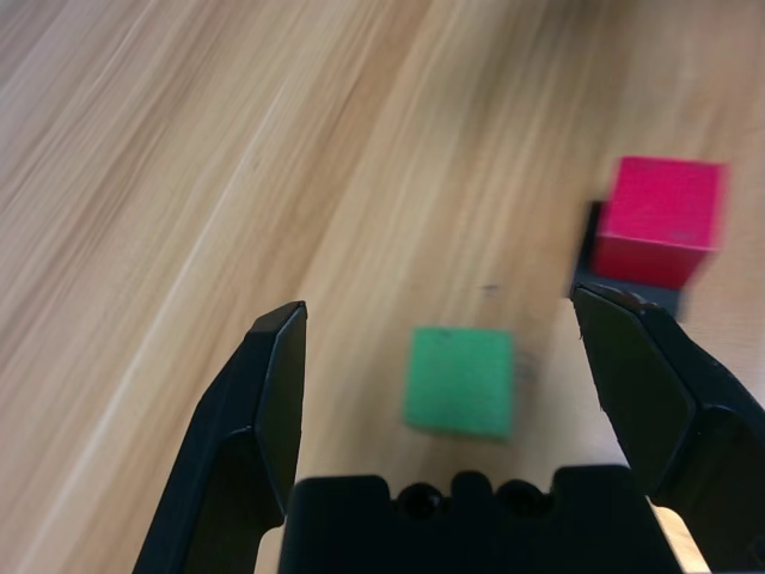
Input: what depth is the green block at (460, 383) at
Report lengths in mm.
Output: Its depth is about 224mm.
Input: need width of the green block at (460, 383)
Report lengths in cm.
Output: I'd estimate 5.2cm.
